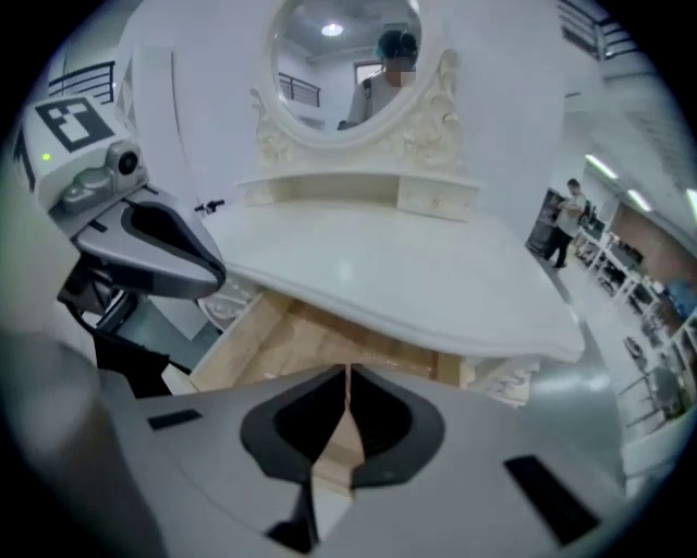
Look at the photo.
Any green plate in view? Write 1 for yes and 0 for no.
0

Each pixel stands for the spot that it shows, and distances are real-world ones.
Between the spot at pixel (361, 135) and the spot at pixel (359, 169), what's the distance?
5.5 inches

What depth would a depth sensor at the camera report for the spot at pixel (310, 303)?
7.2 inches

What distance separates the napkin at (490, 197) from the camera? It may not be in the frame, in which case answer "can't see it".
can't see it

